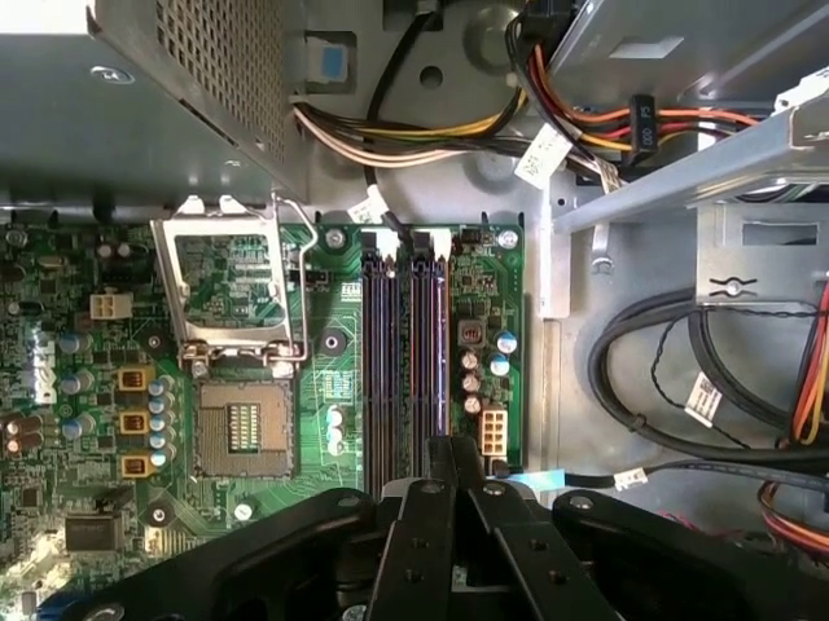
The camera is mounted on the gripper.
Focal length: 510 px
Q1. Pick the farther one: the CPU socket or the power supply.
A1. My answer is the CPU socket.

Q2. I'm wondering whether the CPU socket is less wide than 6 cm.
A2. yes

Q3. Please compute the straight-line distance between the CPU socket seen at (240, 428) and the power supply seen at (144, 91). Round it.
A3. Approximately 15 cm.

